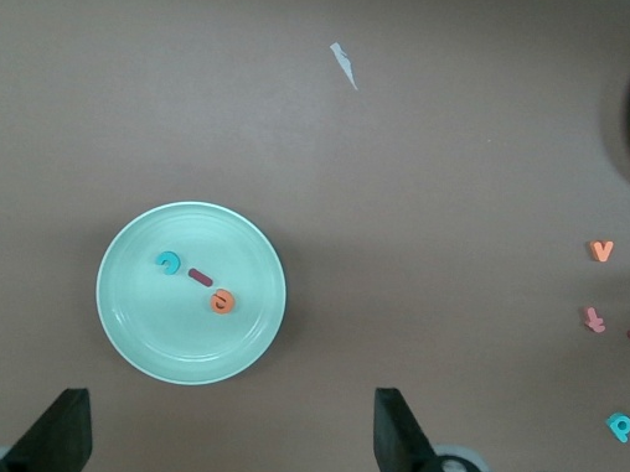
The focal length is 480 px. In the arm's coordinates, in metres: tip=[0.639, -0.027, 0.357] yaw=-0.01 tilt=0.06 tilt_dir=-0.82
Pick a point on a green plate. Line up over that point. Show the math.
Green plate: at (159, 320)
Going straight down, the gripper lands at: (240, 232)
Error right in the image ≈ -0.091 m
Error up in the image ≈ -0.095 m
Image right, in the arm's axes = (cos(yaw), sin(yaw)) = (cos(-0.01), sin(-0.01)) = (1.000, -0.010)
Image up, in the arm's axes = (-sin(yaw), cos(yaw)) = (0.010, 1.000)
Move = error right × image right + error up × image up = -0.091 × (1.000, -0.010) + (-0.095) × (0.010, 1.000) = (-0.092, -0.094) m
Goal = tip + move = (0.639, -0.027) + (-0.092, -0.094) = (0.547, -0.121) m
Length of the move = √((-0.092)² + (-0.094)²) = 0.132 m
Lined up before moving (within 0.02 m)? 0.132 ≥ 0.02, so no
